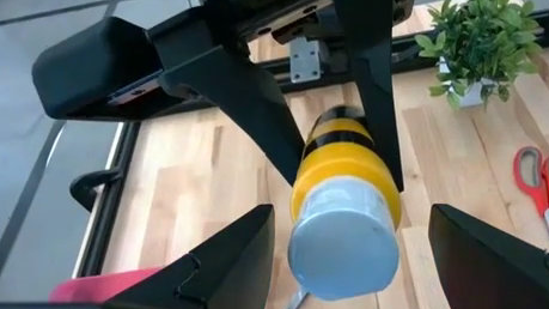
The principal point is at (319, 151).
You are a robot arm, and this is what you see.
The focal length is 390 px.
1. What are the camera-frame x, y, z coordinates of the yellow paint bottle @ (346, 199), in cm? The axes are x right, y down, z forward.
[0.7, 1.2, 9.8]
